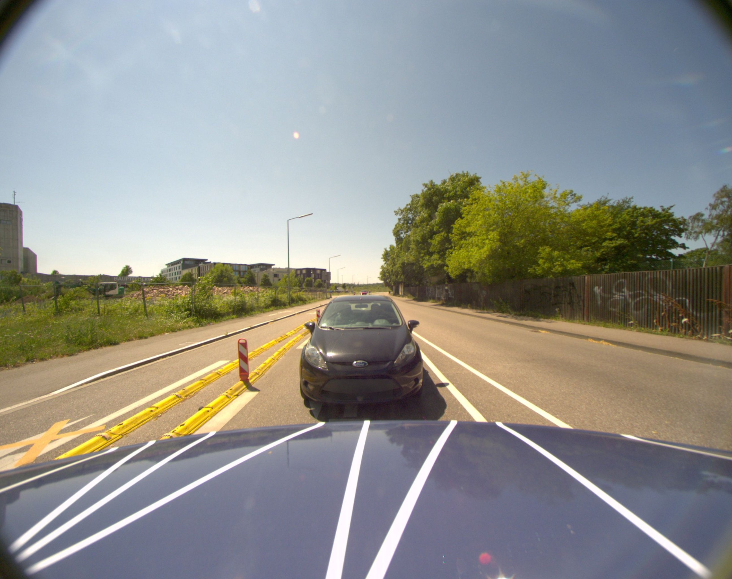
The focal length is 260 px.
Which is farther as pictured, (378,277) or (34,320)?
(378,277)

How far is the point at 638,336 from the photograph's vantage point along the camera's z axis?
846cm

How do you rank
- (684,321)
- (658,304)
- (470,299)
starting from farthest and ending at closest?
(470,299) → (658,304) → (684,321)

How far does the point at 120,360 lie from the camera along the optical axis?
21.0 ft

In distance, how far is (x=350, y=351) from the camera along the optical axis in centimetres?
335

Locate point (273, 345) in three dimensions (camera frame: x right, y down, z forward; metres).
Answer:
(-2.90, 1.63, 7.91)

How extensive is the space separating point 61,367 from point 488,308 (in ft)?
65.8

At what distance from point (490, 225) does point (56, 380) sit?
17.4 m

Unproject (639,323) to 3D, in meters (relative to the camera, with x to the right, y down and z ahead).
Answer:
(9.46, 1.09, 8.93)

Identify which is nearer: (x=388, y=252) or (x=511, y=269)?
(x=511, y=269)

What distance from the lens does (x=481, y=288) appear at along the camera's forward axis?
1956cm

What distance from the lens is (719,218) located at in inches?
1772

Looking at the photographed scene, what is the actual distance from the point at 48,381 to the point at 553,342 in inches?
501

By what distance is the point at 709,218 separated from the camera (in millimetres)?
46543

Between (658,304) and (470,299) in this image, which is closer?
(658,304)

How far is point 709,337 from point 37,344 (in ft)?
59.2

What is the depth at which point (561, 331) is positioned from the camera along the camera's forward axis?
9942mm

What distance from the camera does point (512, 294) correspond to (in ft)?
51.7

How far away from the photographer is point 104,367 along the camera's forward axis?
230 inches

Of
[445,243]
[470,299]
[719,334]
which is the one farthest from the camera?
[445,243]

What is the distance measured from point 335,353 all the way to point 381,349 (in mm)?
629

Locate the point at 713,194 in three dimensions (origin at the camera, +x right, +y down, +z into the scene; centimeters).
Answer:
(6252, -1770, 4643)

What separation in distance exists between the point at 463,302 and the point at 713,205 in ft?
203
